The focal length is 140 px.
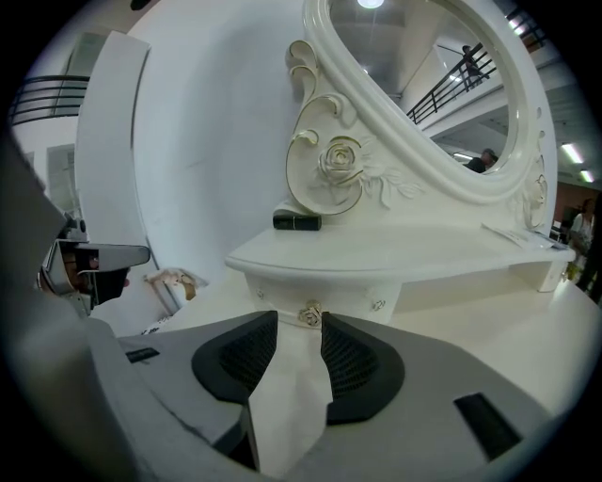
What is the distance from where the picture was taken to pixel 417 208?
17.9 centimetres

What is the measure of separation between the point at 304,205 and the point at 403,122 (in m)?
0.186

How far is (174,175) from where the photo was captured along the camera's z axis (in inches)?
12.21

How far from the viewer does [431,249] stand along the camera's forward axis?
11.5 centimetres

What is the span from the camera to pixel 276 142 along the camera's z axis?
23.2cm

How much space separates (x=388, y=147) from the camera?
0.159m

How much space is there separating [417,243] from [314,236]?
0.121 meters

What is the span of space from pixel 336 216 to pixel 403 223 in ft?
0.347

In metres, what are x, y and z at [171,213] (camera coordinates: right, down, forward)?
(-0.417, -0.087, 0.359)

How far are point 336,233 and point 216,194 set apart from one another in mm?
288

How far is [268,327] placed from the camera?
0.091m

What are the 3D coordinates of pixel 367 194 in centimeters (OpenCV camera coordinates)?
(9.6, -6.7, 19.1)

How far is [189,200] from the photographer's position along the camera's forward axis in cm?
32.4

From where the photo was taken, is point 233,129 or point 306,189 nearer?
point 306,189

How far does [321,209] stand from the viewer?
0.211m

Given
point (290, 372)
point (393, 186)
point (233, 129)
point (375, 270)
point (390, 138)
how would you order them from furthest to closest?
1. point (233, 129)
2. point (393, 186)
3. point (390, 138)
4. point (290, 372)
5. point (375, 270)

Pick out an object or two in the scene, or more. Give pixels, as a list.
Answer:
- small white drawer (343, 293)
